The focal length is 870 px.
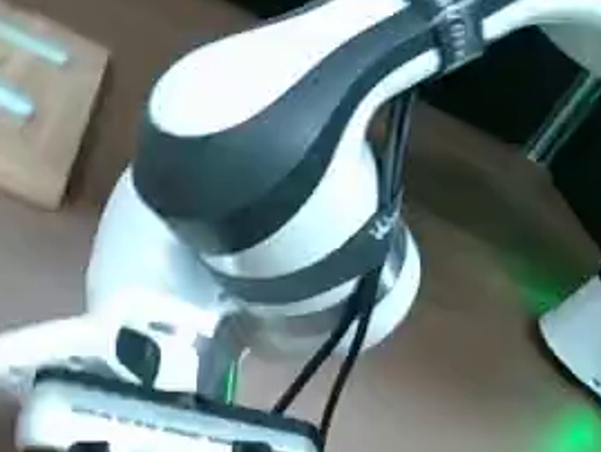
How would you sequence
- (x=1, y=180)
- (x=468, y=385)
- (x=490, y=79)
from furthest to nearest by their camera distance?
1. (x=490, y=79)
2. (x=468, y=385)
3. (x=1, y=180)

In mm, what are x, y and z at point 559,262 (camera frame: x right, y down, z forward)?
(316, 45, 1102)

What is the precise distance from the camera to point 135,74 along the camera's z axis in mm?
898

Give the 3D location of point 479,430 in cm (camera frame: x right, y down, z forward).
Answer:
(14.1, 16.3, 71.2)

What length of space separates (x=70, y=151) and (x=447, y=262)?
0.430 metres

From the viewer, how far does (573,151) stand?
133.8cm

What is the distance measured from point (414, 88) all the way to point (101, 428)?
7.94 inches

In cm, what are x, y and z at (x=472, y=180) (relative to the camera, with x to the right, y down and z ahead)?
(22.7, -6.2, 118.6)

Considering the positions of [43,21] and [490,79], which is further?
[490,79]

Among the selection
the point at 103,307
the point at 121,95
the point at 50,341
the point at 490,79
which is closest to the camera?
the point at 50,341

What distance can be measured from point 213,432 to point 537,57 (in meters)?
1.087

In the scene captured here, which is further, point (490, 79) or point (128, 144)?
point (490, 79)

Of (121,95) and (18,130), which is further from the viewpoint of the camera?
(121,95)

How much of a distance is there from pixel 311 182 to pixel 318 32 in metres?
0.064

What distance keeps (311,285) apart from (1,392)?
21.3cm

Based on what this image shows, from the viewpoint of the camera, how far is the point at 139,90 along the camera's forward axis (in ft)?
2.872

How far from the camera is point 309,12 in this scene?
375 mm

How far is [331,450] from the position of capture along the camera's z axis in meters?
0.596

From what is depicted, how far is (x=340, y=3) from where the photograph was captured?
37.3cm

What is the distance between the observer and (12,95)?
71.3cm

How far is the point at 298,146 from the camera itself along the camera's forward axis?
342mm

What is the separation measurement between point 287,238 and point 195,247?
0.042 m

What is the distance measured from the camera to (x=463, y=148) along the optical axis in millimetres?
1271
